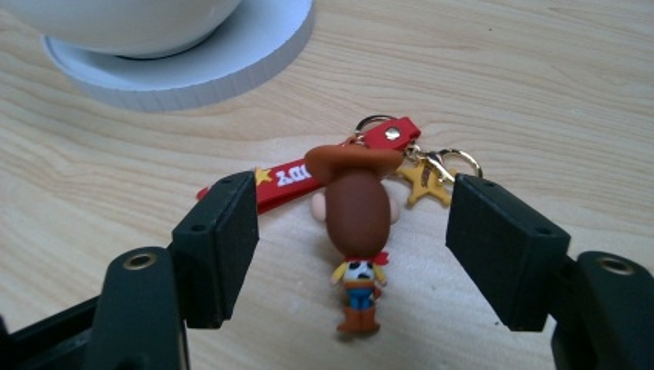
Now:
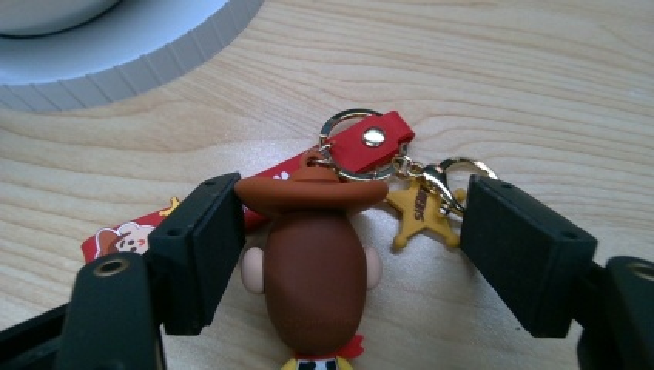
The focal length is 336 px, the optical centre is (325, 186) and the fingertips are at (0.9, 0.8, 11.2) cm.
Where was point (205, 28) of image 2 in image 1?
[272, 57]
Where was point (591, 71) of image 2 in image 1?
[545, 96]
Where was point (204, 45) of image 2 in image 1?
[269, 69]
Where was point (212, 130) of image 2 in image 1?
[275, 127]
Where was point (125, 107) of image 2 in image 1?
[211, 109]
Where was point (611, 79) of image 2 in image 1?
[558, 102]
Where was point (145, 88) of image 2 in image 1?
[226, 97]
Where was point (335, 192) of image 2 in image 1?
[372, 153]
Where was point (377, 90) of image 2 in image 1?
[393, 104]
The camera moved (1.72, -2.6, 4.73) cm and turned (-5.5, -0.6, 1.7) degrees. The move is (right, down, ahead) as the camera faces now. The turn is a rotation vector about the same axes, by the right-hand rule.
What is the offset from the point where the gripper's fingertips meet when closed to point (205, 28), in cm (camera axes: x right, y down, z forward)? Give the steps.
Match in image 1: (272, 57)
Lens distortion: small
With the camera's turn undone = (272, 57) rotated by (5.5, 0.6, -1.7) degrees = (269, 20)
Shift in x = 269 - 205 = 64 px
Pixels from centre = 269 - 325 = -56 px
Depth = (focal length * move right - pixels from centre * move ahead) / shift = (336 * 1.72 - (-56) * 4.73) / 64 = (577.92 - (-264.88)) / 64 = 842.8 / 64 = 13.2 cm
Right of the camera = (x - centre x) * depth / focal length = (205 - 325) * 13.2 / 336 = -4.7 cm
Down from the camera = (y - centre y) * depth / focal length = (28 - 186) * 13.2 / 336 = -6.2 cm
Offset = (right, down, depth) - fingertips = (-4.7, -6.2, 13.2) - (0.9, 0.8, 11.2) = (-5.6, -7.0, 2.0) cm
Between the fingers? no
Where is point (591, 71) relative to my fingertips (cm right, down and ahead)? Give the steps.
Match in image 1: (545, 96)
Lens distortion: small
With the camera's turn undone = (545, 96) rotated by (5.5, 0.6, -1.7) degrees = (554, 53)
Shift in x = 554 - 591 = -37 px
Pixels from centre = 554 - 325 = 229 px
Depth = (focal length * move right - pixels from centre * move ahead) / shift = (336 * 1.72 - 229 * 4.73) / (-37) = (577.92 - 1083.17) / (-37) = -505.25 / (-37) = 13.7 cm
Right of the camera = (x - centre x) * depth / focal length = (591 - 325) * 13.7 / 336 = 10.8 cm
Down from the camera = (y - centre y) * depth / focal length = (71 - 186) * 13.7 / 336 = -4.7 cm
Offset = (right, down, depth) - fingertips = (10.8, -4.7, 13.7) - (0.9, 0.8, 11.2) = (9.9, -5.5, 2.5) cm
Between the fingers? no
